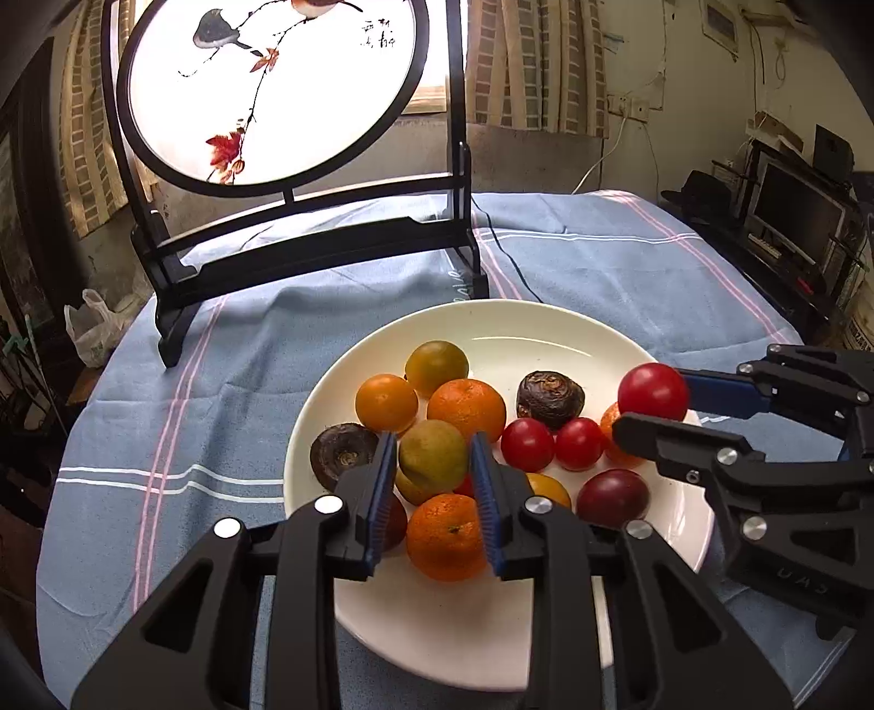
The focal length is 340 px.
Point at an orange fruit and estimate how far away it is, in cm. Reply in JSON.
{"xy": [471, 405], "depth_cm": 17.9}
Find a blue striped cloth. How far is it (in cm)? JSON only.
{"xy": [168, 452], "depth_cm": 20.0}
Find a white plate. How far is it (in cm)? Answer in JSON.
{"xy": [465, 634], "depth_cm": 11.9}
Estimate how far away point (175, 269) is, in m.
0.298
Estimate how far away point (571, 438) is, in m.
0.173
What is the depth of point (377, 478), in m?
0.093
